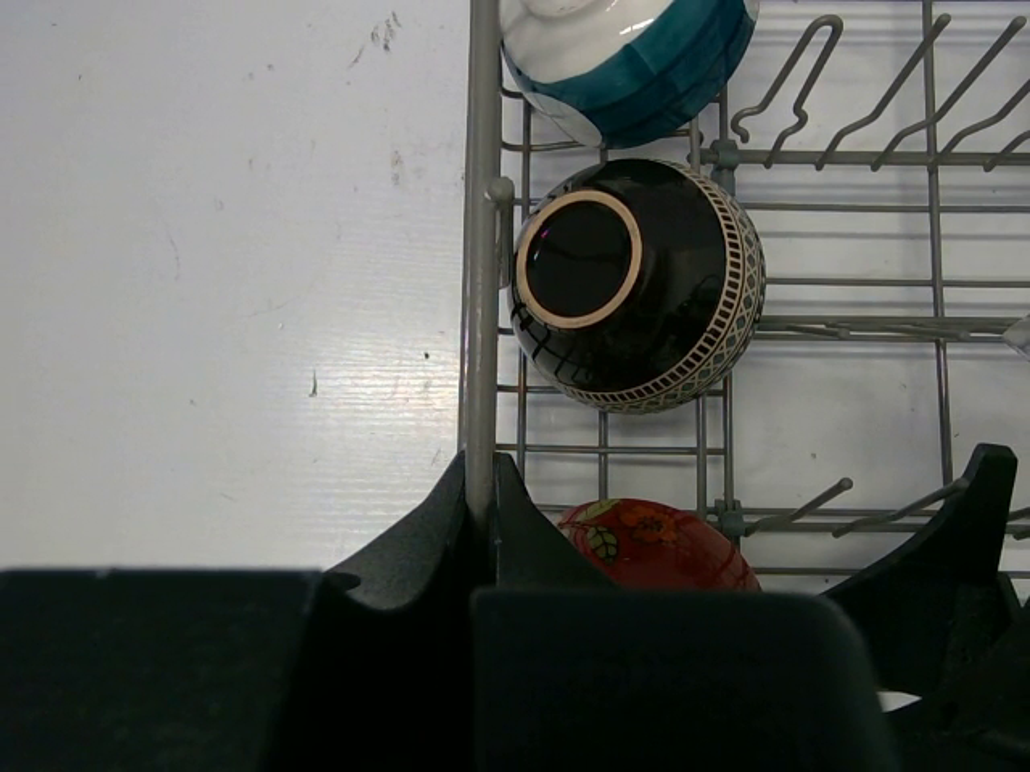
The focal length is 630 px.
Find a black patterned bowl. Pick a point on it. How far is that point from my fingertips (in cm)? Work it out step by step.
Where the fingertips would meet: pixel (487, 465), depth ≈ 14.9 cm
Black patterned bowl: pixel (638, 290), depth ≈ 22.3 cm
Forward = object depth - fingertip depth = 22.3 - 14.9 = 7.4 cm
Right of the fingertips ≈ 5.0 cm
Down from the fingertips ≈ -5.3 cm
Straight-line distance = sqrt(forward^2 + right^2 + down^2) = sqrt(7.4^2 + 5.0^2 + (-5.3)^2) = 10.4 cm
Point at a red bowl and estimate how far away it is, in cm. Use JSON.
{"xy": [649, 546], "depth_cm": 24.1}
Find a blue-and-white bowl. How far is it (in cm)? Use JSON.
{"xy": [620, 71], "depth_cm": 23.8}
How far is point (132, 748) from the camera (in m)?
0.03
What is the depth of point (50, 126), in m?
0.37
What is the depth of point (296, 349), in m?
0.35
